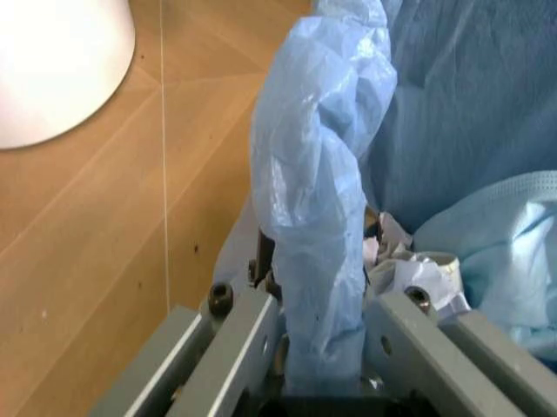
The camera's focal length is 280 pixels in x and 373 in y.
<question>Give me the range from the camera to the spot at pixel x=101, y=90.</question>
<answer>approximately 463 millimeters</answer>
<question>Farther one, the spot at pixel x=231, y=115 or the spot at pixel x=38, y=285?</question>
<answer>the spot at pixel x=231, y=115</answer>
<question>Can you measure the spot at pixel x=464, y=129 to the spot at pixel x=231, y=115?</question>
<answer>approximately 386 millimeters</answer>
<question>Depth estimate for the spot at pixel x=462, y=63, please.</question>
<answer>approximately 167 millimeters</answer>
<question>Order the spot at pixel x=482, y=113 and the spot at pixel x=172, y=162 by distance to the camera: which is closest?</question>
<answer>the spot at pixel x=482, y=113</answer>
